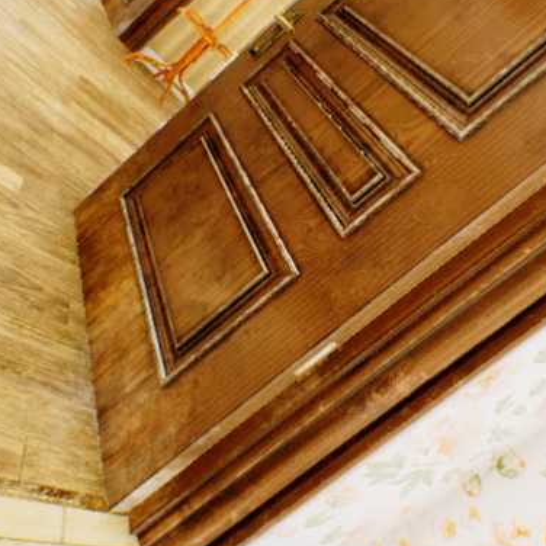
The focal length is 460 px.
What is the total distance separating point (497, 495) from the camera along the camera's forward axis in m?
1.45

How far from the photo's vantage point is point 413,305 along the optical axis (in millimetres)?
996

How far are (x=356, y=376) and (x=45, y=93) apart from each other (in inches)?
94.2

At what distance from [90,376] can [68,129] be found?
5.10 ft

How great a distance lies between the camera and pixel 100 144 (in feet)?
8.96

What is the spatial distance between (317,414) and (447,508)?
2.74ft

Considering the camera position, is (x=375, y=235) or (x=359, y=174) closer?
(x=375, y=235)

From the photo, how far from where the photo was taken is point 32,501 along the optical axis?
112 centimetres

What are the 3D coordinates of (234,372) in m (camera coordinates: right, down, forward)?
(-0.08, 0.24, 1.16)

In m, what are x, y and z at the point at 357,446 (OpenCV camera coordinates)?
(0.21, 0.41, 1.09)

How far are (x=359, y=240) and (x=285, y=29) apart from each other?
0.91m

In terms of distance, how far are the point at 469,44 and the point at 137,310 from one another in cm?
121

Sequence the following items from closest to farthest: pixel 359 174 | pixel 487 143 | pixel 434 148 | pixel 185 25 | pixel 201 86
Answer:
1. pixel 487 143
2. pixel 434 148
3. pixel 359 174
4. pixel 185 25
5. pixel 201 86

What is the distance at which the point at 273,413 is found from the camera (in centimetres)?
111

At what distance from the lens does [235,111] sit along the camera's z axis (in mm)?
1646

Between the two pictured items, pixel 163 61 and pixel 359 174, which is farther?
pixel 163 61

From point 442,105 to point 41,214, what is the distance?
1.48m

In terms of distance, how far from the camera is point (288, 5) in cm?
496

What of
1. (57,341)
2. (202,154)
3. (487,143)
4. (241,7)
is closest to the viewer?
(487,143)

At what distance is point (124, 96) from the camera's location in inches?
146

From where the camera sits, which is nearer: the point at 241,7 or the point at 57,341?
the point at 57,341

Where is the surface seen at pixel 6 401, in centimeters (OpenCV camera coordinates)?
(-62, 30, 123)

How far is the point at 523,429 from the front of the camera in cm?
142
